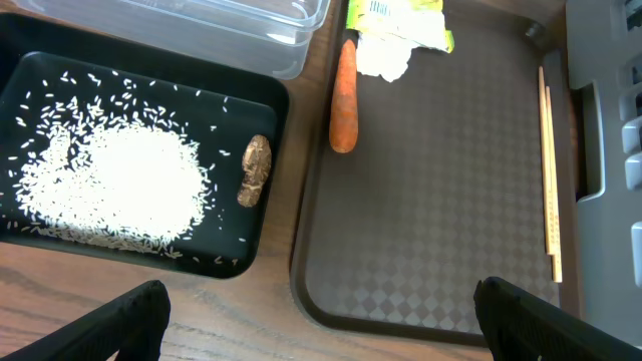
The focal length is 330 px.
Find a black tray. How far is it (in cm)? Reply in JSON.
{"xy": [45, 48], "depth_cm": 31.5}
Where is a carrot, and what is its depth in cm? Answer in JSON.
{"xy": [344, 116], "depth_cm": 32.0}
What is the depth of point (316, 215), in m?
0.320
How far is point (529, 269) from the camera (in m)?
0.344
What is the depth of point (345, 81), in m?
0.333
